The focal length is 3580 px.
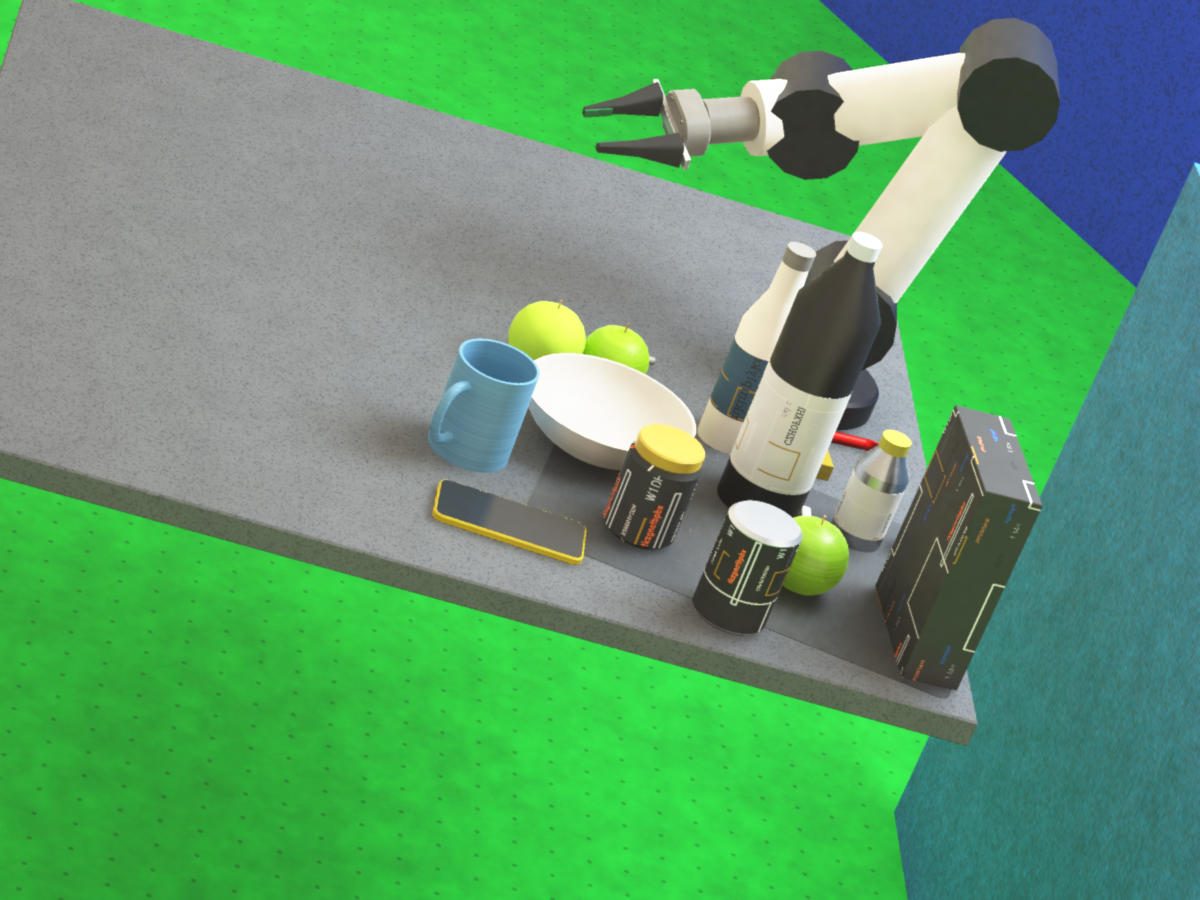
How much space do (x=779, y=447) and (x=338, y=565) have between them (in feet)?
1.637

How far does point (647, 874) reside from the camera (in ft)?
14.429

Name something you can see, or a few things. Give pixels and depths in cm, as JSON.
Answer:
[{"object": "jar", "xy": [654, 487], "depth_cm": 342.7}, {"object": "bottle", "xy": [873, 493], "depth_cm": 357.7}]

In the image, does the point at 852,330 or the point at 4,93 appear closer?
the point at 852,330

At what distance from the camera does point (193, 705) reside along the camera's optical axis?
438.2cm

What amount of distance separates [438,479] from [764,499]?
34.3 cm

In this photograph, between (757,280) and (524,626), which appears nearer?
(757,280)

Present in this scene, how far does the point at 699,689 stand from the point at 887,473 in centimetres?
128.3

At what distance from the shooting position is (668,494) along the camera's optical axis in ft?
11.255

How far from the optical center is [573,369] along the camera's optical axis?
12.000ft

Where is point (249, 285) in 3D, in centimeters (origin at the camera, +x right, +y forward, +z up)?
(-35.8, 366.1, 16.8)

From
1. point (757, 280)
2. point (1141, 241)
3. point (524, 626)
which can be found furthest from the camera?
point (1141, 241)

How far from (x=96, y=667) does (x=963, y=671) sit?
136.1cm

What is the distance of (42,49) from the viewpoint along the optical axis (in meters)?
3.974

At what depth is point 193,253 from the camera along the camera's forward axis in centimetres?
368.0

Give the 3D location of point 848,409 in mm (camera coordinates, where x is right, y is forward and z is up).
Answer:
(264, 3810, 43)

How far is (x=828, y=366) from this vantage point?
3500 millimetres

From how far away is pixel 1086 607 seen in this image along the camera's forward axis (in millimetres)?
4182
